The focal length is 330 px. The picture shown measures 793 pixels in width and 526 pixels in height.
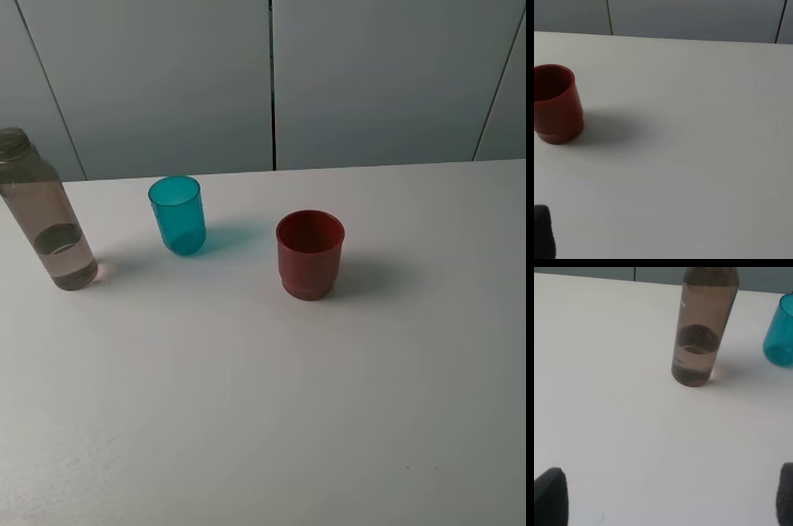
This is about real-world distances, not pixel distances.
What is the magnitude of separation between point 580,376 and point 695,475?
0.22 meters

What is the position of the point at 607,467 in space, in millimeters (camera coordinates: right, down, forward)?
(-68, 85, 394)

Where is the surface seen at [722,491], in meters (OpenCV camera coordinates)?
(0.070, 0.112, 0.393)

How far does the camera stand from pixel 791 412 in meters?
0.48

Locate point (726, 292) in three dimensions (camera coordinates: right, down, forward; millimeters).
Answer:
(71, -118, 375)

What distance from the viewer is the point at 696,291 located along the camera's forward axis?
379mm

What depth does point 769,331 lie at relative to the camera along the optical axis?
527 mm

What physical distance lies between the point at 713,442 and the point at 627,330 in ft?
0.81

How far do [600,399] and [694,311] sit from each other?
6.94 inches

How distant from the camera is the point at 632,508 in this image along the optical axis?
0.37 m

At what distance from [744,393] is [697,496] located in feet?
0.61

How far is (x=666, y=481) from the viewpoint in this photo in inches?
15.44

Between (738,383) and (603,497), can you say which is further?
(738,383)

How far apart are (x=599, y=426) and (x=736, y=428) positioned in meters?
0.19

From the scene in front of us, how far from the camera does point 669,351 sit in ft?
1.76

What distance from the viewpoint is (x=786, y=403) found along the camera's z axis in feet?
1.62

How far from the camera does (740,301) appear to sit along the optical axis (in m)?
0.65

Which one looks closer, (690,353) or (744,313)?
(690,353)

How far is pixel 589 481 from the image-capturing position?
1.250 feet

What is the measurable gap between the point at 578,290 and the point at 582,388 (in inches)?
9.39

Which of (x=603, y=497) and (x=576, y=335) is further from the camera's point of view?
(x=576, y=335)
